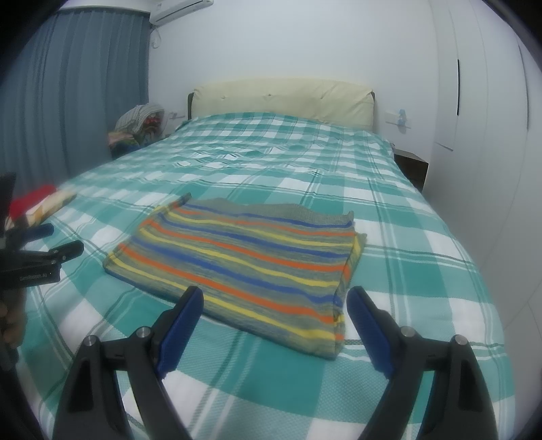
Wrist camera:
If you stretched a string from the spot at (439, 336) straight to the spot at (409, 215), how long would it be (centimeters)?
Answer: The distance is about 30.3 centimeters.
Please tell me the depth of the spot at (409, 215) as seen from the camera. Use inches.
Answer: Depth: 16.0 inches.
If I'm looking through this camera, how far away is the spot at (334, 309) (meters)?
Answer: It's roughly 0.231 meters from the lens.
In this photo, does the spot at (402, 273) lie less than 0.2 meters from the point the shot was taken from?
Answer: no
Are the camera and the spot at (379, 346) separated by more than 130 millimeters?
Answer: no
